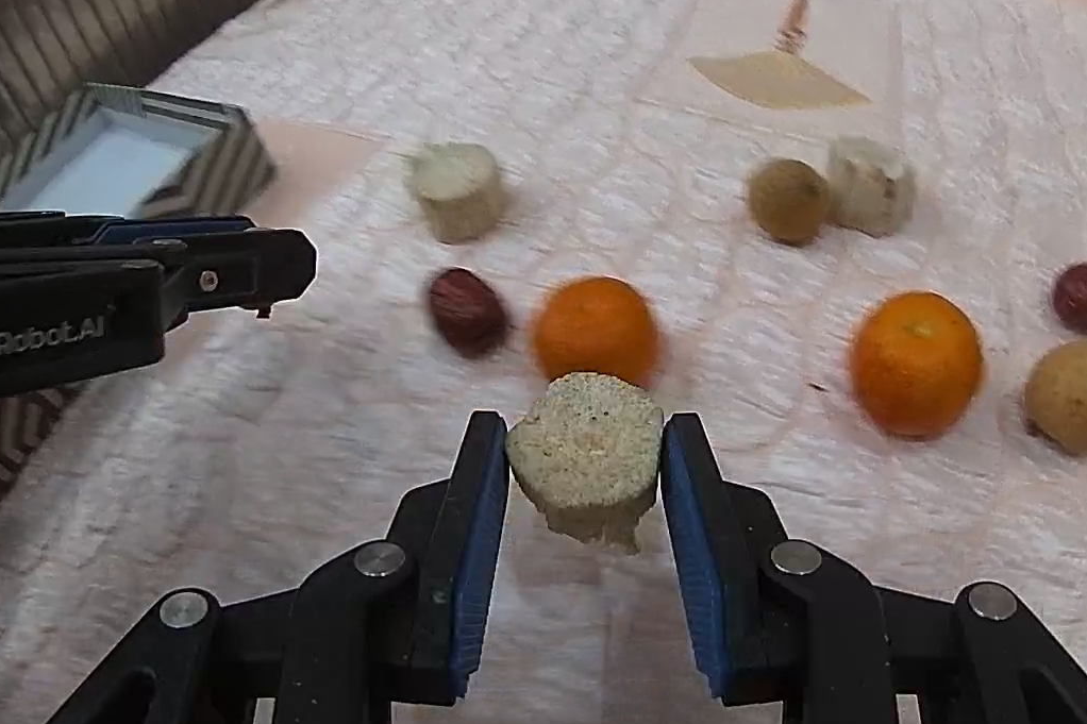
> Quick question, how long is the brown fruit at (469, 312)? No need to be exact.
around 1 in
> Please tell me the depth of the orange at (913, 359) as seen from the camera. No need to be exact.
Estimated at 5 in.
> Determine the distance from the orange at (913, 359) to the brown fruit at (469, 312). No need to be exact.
roughly 4 in
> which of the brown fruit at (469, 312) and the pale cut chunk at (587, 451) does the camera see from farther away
The brown fruit is farther.
